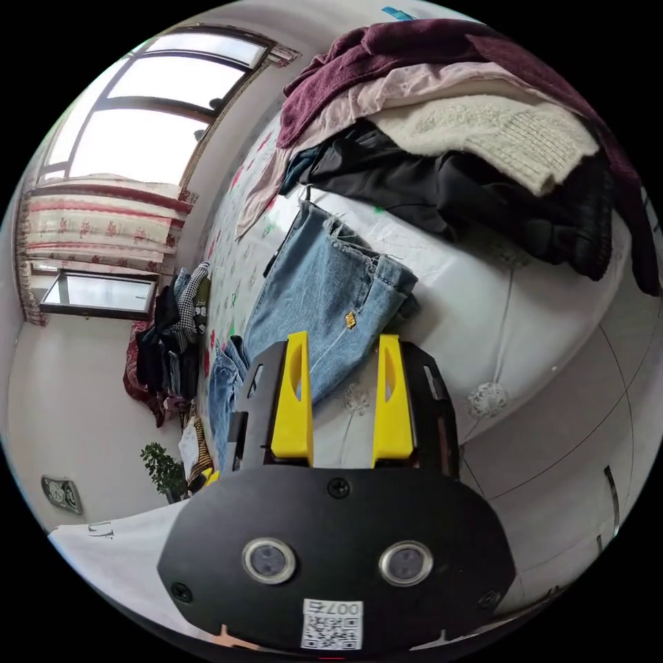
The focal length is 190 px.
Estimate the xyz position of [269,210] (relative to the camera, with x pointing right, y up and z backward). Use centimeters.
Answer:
(-14.5, 29.2, -37.8)

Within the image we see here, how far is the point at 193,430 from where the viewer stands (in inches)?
30.60

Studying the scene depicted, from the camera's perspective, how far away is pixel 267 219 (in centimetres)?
37.5

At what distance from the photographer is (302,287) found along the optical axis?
0.233 meters

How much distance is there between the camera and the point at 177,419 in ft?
4.056

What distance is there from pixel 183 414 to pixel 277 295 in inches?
57.05

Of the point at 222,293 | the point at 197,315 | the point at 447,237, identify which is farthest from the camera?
the point at 197,315

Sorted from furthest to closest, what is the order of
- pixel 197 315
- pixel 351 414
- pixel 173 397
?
pixel 173 397
pixel 197 315
pixel 351 414

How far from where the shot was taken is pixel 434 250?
0.433ft

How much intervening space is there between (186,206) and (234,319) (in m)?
1.422

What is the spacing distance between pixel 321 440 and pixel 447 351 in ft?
0.523

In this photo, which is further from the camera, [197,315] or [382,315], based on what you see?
[197,315]

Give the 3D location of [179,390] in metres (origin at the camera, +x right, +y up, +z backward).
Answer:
(-0.863, -0.293, -0.869)

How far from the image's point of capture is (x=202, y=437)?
0.764 metres

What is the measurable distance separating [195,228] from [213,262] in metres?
0.850

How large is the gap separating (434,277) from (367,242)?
83 millimetres

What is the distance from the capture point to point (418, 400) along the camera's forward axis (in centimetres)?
7.4

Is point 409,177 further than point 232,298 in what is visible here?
No

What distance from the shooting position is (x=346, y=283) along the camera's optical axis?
0.173 metres

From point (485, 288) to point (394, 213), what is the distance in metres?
0.104

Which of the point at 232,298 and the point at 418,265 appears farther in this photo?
the point at 232,298

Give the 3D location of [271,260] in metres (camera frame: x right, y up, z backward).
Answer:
(-0.104, 0.133, -0.307)

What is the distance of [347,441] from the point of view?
17.7 centimetres
